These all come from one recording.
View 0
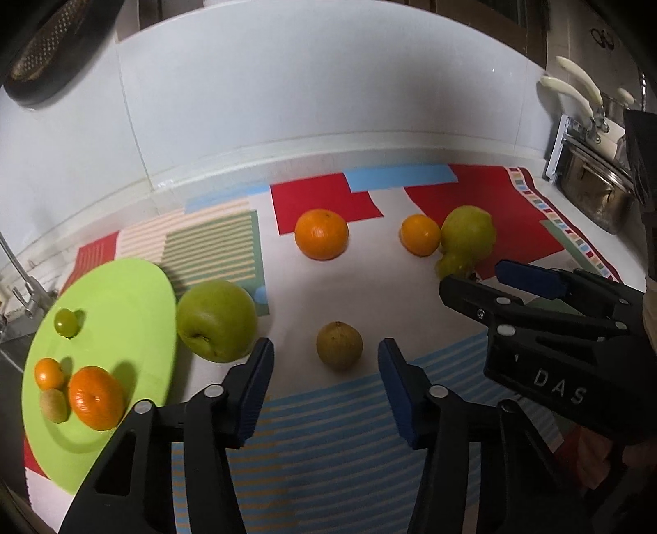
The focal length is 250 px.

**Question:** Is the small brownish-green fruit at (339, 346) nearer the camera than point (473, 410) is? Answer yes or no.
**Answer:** No

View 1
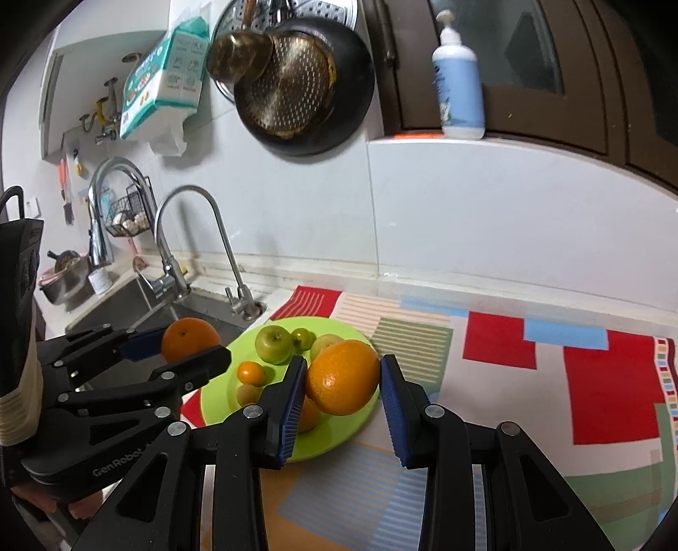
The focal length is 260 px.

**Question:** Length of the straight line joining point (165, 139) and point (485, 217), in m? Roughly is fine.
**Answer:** Looks like 0.59 m.

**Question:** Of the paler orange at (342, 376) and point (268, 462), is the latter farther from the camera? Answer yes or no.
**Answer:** No

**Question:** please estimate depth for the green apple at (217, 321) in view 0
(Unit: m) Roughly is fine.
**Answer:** The green apple at (217, 321) in view 0 sits about 0.12 m away.

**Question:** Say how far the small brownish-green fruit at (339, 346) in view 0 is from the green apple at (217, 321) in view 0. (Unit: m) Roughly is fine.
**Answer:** Roughly 0.06 m.

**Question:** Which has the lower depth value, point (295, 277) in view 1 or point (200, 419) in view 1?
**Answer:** The nearer one is point (200, 419) in view 1.

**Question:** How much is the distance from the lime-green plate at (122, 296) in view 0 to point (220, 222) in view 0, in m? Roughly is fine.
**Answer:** Straight line: 0.13 m.

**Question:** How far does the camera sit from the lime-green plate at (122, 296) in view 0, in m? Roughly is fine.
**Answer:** Close to 0.17 m.

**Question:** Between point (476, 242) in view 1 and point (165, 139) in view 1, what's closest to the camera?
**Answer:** I'd say point (476, 242) in view 1.

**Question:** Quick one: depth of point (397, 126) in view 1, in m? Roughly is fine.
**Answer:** The depth is 0.33 m.

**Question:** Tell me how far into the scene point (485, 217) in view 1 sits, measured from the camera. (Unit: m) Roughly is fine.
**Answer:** I'd say 0.29 m.

